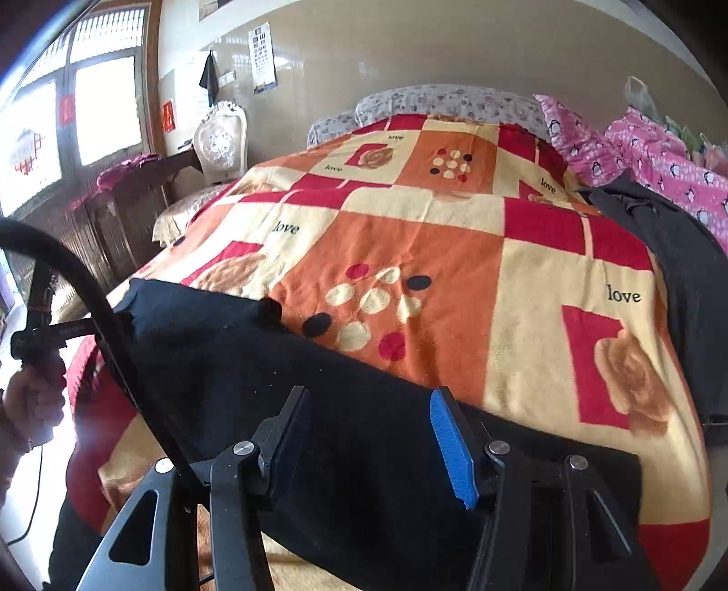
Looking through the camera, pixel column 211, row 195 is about 46.9in away.
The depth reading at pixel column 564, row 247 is 12.0in.
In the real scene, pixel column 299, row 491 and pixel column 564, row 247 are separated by 15.8in, point to point.
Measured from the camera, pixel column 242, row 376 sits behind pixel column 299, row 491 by 2.2in.
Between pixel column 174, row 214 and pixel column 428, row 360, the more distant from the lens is pixel column 174, row 214.
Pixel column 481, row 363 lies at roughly 8.3in from the camera.
